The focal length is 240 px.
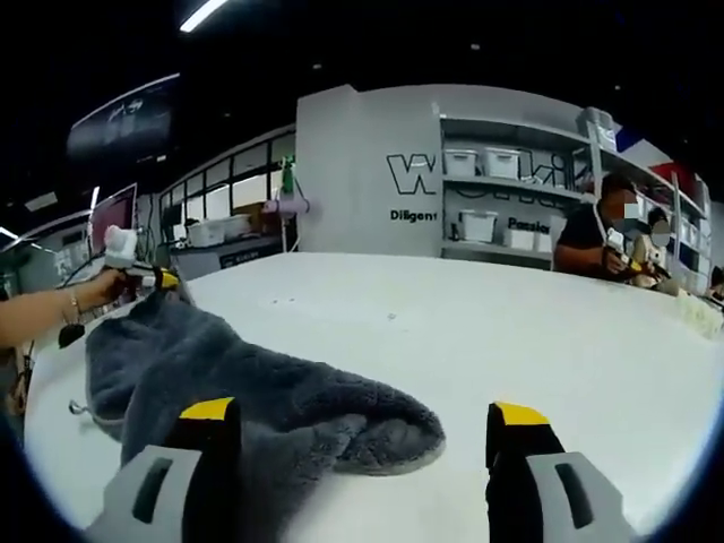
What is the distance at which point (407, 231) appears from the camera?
253.0 cm

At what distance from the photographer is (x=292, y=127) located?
9.645ft

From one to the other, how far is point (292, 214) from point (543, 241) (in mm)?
2429

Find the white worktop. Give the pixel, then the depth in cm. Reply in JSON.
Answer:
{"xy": [509, 339], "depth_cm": 29.2}

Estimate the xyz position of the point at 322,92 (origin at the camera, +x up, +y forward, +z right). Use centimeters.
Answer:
(250.9, 219.4, -51.7)

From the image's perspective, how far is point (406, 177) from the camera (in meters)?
2.35

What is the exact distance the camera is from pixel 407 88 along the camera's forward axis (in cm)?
198.1

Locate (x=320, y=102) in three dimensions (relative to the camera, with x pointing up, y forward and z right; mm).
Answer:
(2353, 2247, -539)

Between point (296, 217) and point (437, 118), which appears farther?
point (296, 217)

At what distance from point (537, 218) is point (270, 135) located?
3.98 meters

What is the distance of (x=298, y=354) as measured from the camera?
0.28 m

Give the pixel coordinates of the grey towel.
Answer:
(226,386)

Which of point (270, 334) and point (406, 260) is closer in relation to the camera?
point (270, 334)

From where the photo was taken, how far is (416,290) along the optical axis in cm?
51.9

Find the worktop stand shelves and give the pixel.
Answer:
(498, 209)

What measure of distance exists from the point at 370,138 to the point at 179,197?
5241 millimetres

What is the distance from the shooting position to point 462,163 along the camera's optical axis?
1668 millimetres

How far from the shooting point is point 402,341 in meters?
0.31

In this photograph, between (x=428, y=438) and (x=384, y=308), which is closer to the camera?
(x=428, y=438)

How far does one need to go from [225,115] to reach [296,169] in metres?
1.64
